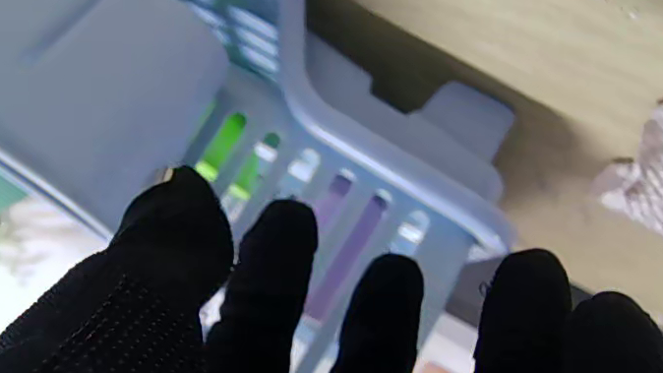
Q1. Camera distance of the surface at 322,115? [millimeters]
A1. 256 mm

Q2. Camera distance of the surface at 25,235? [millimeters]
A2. 793 mm

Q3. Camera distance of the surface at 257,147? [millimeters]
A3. 273 mm

